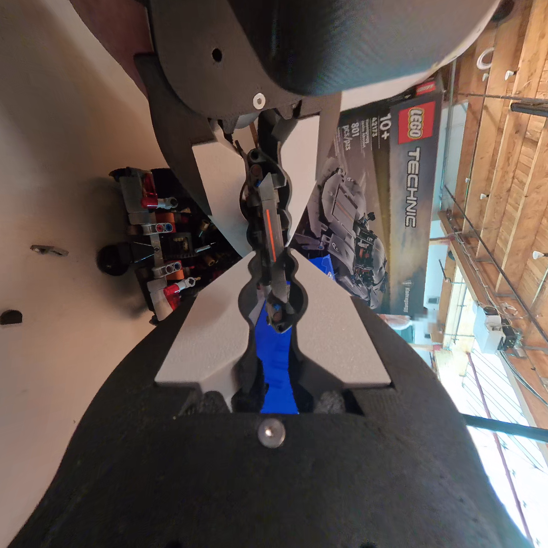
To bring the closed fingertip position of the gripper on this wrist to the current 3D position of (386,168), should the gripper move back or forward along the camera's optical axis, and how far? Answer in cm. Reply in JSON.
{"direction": "forward", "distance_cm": 19.4}

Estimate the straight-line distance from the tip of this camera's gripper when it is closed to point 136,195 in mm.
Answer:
106

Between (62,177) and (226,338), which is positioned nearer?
(226,338)

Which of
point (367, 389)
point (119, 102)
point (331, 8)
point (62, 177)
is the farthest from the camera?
point (119, 102)

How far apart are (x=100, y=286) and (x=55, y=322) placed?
3.4 cm

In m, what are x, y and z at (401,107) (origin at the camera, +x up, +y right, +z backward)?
(0.218, 0.167, -0.301)

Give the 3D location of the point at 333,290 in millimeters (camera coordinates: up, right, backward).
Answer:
(-7, 25, -97)

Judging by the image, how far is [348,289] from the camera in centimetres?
49.9

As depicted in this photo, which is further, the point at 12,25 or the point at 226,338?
the point at 12,25

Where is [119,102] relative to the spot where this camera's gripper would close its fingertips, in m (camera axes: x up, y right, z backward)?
(0.124, -0.126, -0.035)

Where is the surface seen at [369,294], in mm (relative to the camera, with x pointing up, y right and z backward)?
(-43, 201, -487)

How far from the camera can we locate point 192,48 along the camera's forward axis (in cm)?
8.4

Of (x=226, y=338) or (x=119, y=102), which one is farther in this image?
(x=119, y=102)

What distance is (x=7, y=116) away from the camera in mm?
130

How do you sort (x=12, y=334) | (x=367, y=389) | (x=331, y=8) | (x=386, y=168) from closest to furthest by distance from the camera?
1. (x=331, y=8)
2. (x=367, y=389)
3. (x=12, y=334)
4. (x=386, y=168)

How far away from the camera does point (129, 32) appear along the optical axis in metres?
0.10

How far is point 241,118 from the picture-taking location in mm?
126

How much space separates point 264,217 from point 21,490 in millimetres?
211

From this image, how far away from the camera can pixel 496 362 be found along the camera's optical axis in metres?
4.52

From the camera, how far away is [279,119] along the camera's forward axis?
0.13 m

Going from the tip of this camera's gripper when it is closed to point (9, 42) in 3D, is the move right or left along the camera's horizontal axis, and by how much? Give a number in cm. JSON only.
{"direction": "left", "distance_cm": 15.2}

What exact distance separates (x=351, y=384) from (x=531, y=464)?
5.96 metres

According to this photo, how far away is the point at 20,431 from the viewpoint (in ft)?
0.44

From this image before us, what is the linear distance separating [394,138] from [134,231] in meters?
0.35

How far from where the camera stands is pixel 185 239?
20.7 centimetres

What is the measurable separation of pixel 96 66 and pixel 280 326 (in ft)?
0.77

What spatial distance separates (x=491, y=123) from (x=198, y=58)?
21.819 ft
